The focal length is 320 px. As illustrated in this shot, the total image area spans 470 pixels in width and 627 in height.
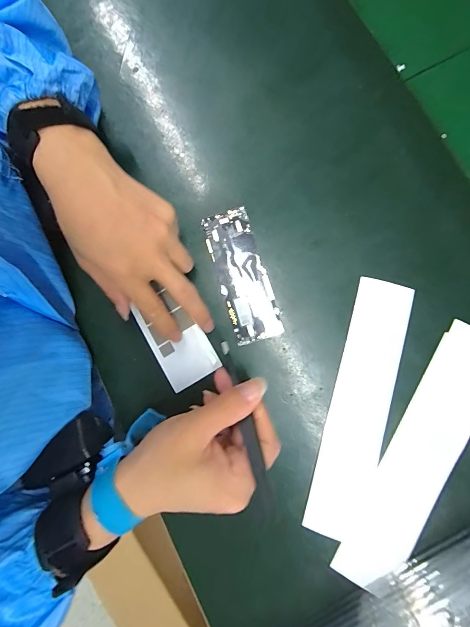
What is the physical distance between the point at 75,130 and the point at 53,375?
180 mm

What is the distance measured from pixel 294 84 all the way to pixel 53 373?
346 mm

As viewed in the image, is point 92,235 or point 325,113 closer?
point 92,235

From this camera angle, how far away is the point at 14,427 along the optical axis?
0.219m

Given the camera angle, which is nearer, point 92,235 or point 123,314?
point 92,235

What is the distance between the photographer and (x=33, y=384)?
0.232 m

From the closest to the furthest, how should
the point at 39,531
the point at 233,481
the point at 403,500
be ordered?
1. the point at 233,481
2. the point at 39,531
3. the point at 403,500

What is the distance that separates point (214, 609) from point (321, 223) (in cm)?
34.1

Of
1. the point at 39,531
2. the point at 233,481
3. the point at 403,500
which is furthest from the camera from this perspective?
the point at 403,500

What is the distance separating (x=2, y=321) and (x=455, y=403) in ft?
1.165

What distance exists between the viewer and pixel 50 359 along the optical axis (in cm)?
24.2

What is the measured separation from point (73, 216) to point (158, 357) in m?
0.139

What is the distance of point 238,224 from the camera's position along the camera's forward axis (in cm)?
29.0

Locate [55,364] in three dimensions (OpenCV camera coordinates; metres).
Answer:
(-0.135, 0.034, 0.246)

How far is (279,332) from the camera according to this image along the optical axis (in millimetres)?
287

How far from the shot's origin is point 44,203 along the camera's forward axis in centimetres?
25.4

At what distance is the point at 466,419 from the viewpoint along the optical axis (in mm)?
277

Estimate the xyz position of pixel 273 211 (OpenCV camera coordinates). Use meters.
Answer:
(0.037, -0.102, 0.290)

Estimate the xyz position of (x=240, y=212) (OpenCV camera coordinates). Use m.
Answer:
(0.006, -0.101, 0.289)

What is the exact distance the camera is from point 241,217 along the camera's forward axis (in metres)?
0.289

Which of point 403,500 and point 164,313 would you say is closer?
point 164,313

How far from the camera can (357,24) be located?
28.9 centimetres

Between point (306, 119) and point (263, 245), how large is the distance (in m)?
0.140
